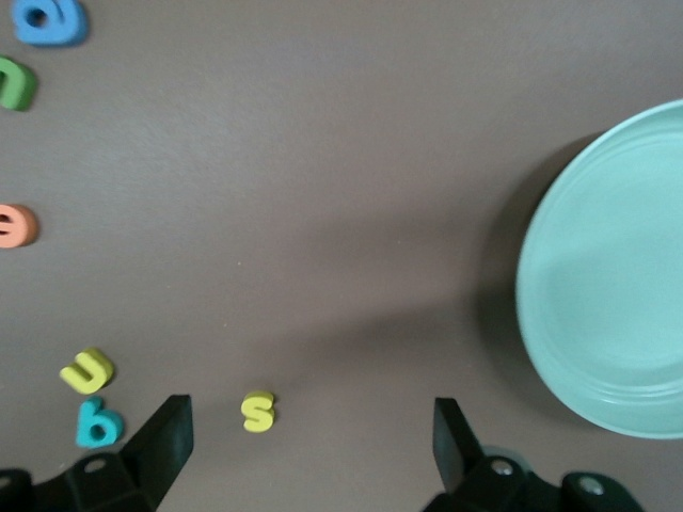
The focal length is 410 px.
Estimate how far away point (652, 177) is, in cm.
24.0
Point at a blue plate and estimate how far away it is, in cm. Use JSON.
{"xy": [601, 269], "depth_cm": 25.0}
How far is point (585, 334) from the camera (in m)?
0.26
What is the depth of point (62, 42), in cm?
22.2
